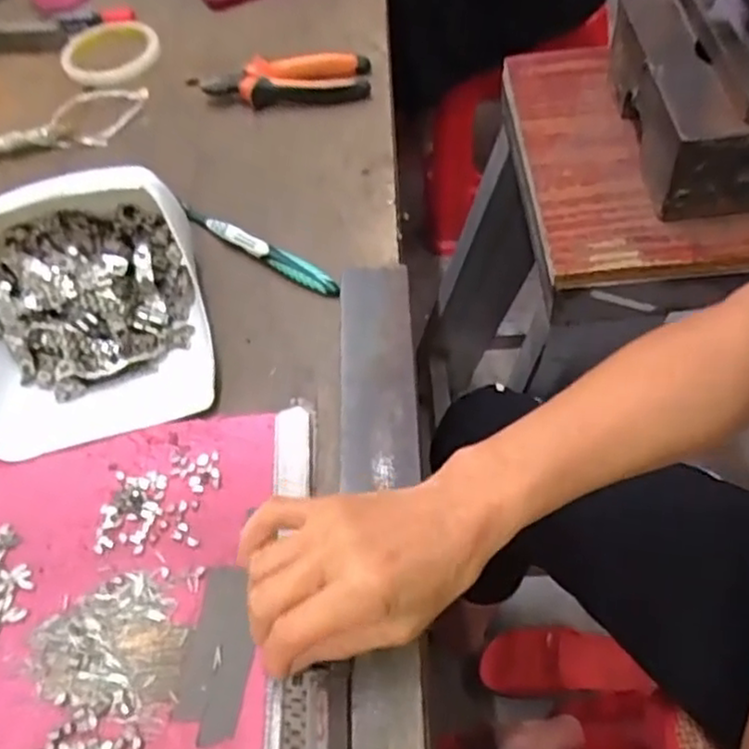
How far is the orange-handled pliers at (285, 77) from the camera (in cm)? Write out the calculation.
Edge pixels: (200, 87), (370, 74)
True size parallel to the image plane: about 15.8 cm
Size in the image = sqrt((370 - 200)^2 + (87 - 74)^2) = 170 px
Focal length: about 710 px
Distance = focal length * true size / size in the image = 710 * 15.8 / 170 = 66.0 cm
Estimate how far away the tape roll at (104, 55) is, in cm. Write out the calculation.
Edge pixels: (60, 64), (160, 47)
True size parallel to the image plane: about 10.3 cm
Size in the image = sqrt((160 - 60)^2 + (64 - 47)^2) = 101 px
Distance = focal length * true size / size in the image = 710 * 10.3 / 101 = 72.4 cm
